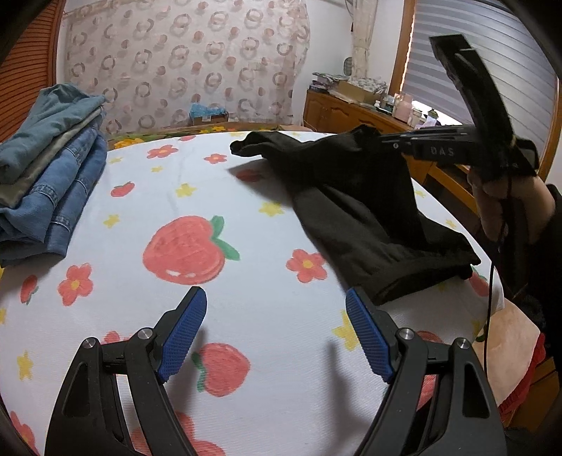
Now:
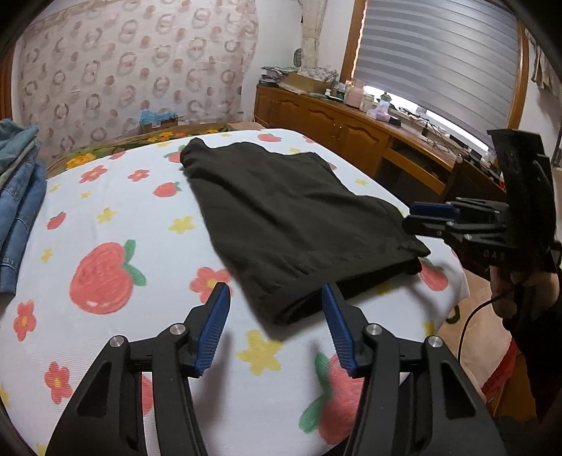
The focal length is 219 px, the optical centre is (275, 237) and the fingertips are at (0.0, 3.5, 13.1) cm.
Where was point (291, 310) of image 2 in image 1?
[385, 291]
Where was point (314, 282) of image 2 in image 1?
[403, 270]
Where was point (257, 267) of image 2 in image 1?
[358, 251]
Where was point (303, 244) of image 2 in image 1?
[384, 238]
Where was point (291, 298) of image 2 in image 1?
[385, 281]
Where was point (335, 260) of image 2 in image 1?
[415, 253]
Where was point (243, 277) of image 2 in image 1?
[342, 260]
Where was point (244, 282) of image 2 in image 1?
[340, 265]
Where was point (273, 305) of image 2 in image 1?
[372, 285]
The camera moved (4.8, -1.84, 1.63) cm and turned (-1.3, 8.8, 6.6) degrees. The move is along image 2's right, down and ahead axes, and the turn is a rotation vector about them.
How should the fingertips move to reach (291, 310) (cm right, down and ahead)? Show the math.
Match in image 1: (385, 291)
Lens distortion: too large to triangulate
Estimated depth ≈ 12.7 cm
Right of the camera ≈ 1.0 cm
Down from the camera ≈ 4.5 cm
From the fingertips = (right, down, depth) - fingertips = (1.0, 4.5, 12.7) - (0.0, 3.5, 13.1) = (1.0, 1.0, -0.4) cm
Would closing now pinch that exact spot? yes
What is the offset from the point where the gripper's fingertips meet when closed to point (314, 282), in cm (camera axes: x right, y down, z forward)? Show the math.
Match in image 1: (403, 270)
Lens distortion: too large to triangulate
Estimated depth ≈ 13.4 cm
Right of the camera ≈ 2.5 cm
Down from the camera ≈ 2.9 cm
From the fingertips = (right, down, depth) - fingertips = (2.5, 2.9, 13.4) - (0.0, 3.5, 13.1) = (2.5, -0.6, 0.3) cm
Would closing now pinch that exact spot? maybe
